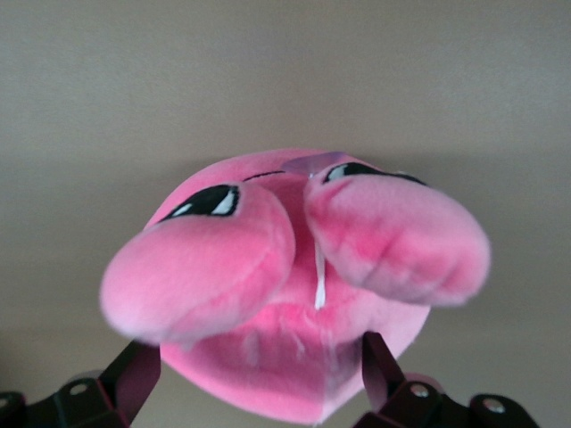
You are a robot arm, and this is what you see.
Compute the x-y correction (end-effector frame, no approach) needed to point the gripper at the toy near (280, 254). Use cm.
0.8 centimeters right and 5.3 centimeters up

